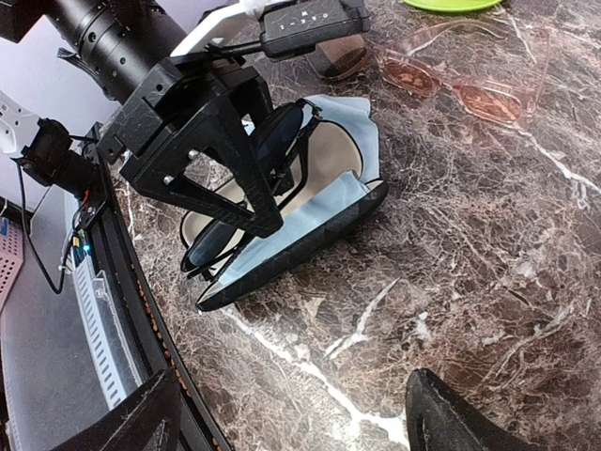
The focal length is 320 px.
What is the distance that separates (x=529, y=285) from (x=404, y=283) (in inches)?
3.40

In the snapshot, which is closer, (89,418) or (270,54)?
(270,54)

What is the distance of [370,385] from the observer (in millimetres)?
189

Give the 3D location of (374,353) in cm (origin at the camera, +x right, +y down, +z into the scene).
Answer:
(5.4, 8.4, 19.6)

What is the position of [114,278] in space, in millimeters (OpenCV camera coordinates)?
(-218, 64, 351)

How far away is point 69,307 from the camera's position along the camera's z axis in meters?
0.373

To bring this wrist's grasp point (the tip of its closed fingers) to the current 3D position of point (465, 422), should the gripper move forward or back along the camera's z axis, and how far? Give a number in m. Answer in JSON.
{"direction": "back", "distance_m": 0.035}

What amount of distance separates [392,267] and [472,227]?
0.063 meters

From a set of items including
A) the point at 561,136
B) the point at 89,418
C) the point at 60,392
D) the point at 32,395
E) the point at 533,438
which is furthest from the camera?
the point at 32,395

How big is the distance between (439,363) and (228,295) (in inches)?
5.66

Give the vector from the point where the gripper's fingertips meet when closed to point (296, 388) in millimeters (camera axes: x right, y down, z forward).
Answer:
(3, 63, 115)

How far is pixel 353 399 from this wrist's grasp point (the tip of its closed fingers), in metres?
0.121

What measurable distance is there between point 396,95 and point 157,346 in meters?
0.326

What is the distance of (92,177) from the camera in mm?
449

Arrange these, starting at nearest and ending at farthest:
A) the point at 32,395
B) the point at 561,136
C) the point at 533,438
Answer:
the point at 533,438 → the point at 561,136 → the point at 32,395

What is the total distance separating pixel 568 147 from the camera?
0.587ft

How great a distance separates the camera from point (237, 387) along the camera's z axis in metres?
0.228

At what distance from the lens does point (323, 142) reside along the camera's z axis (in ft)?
0.815

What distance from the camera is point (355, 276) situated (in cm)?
22.4

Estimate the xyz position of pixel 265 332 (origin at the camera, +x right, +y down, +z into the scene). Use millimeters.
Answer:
(-20, 81, 237)

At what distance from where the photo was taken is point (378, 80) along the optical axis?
28.5 centimetres

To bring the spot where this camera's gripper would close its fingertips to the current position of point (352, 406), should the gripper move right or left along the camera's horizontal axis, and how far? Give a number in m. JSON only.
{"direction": "right", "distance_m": 0.040}

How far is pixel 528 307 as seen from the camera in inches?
6.35

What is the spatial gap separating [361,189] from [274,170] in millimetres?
72

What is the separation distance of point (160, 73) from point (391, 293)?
187 mm

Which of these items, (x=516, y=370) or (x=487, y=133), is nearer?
(x=516, y=370)

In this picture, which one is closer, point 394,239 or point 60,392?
point 394,239
